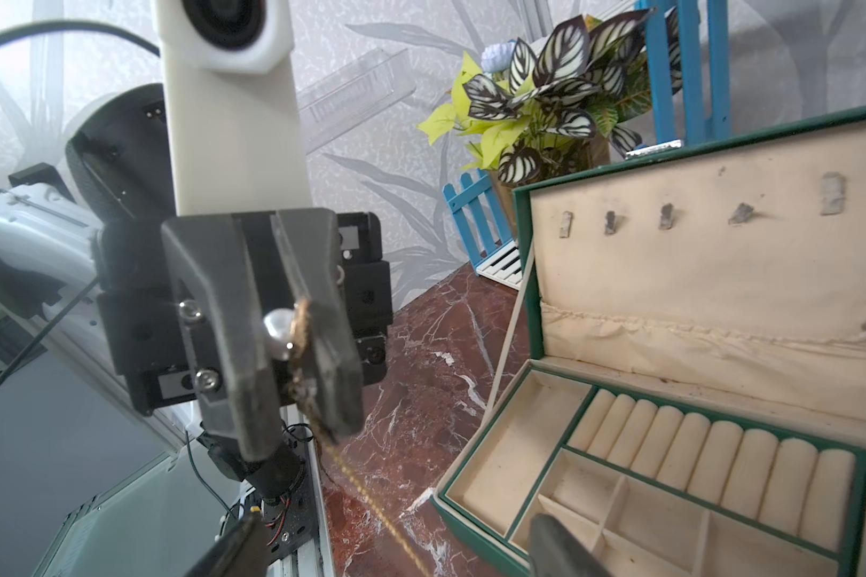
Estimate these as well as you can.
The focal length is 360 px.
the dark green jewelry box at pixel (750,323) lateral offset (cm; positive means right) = +24.7
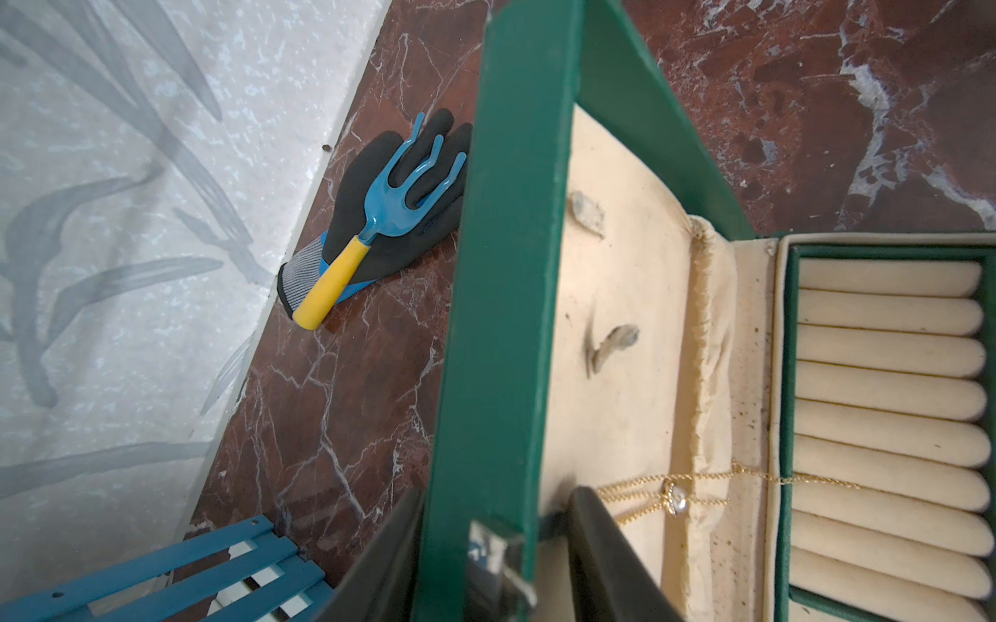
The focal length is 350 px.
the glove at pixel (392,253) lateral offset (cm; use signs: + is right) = -9.6
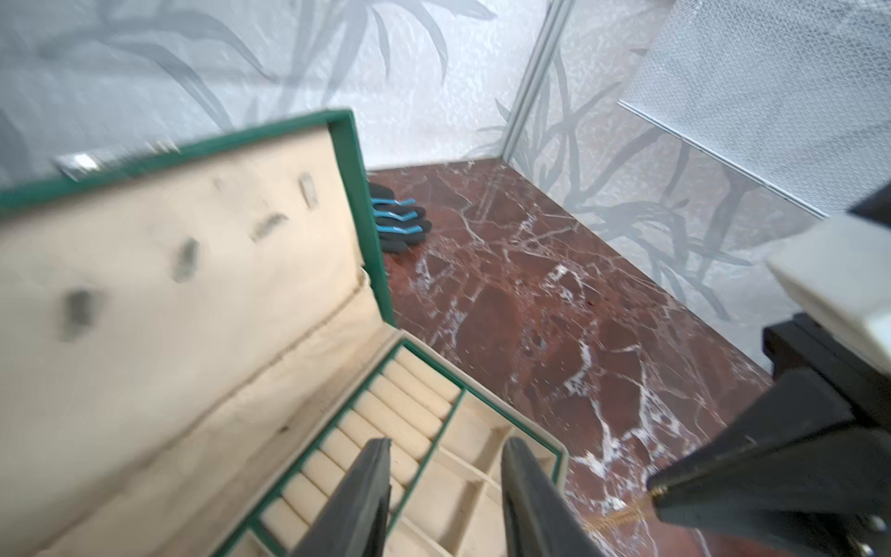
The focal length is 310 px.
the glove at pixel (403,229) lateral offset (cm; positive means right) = -5.6
